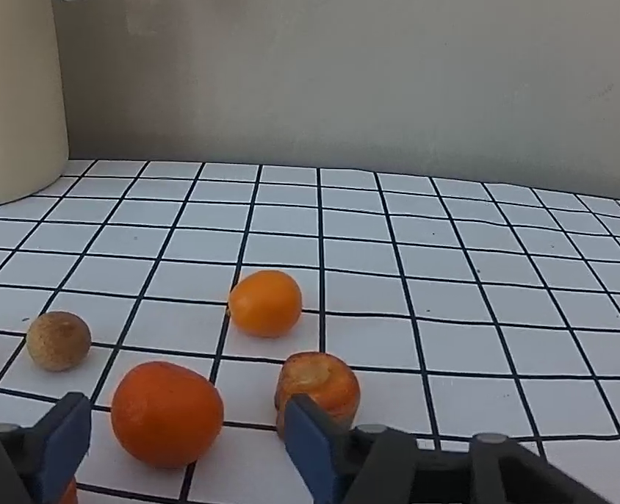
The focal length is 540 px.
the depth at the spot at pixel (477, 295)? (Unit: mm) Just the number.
303
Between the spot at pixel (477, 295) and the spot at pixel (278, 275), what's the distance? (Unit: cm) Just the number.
12.3
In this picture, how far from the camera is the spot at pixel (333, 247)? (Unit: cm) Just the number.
33.8
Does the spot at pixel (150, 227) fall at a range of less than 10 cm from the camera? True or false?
false
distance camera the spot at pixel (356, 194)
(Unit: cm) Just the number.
41.1
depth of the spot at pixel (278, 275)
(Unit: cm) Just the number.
25.1
